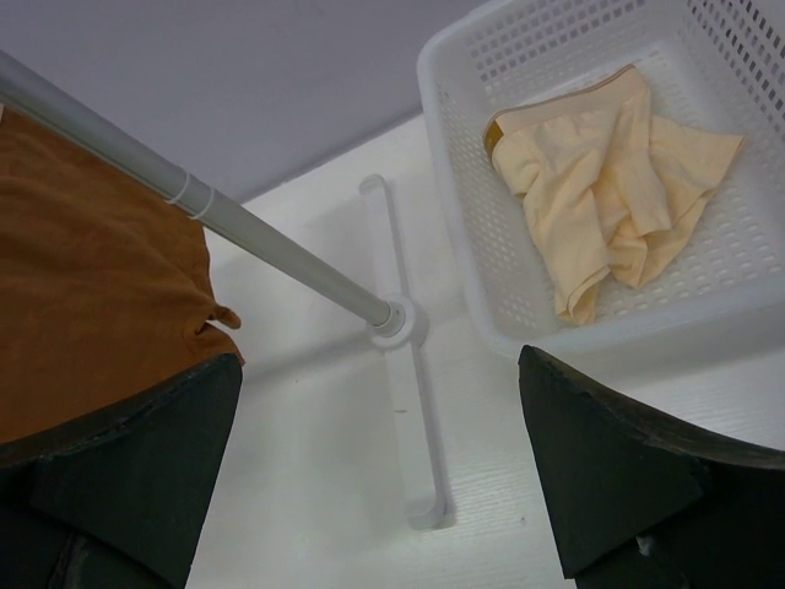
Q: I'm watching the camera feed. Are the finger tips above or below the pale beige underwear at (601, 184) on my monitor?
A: below
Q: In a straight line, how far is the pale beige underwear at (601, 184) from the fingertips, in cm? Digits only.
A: 33.1
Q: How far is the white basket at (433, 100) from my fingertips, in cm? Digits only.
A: 35.6
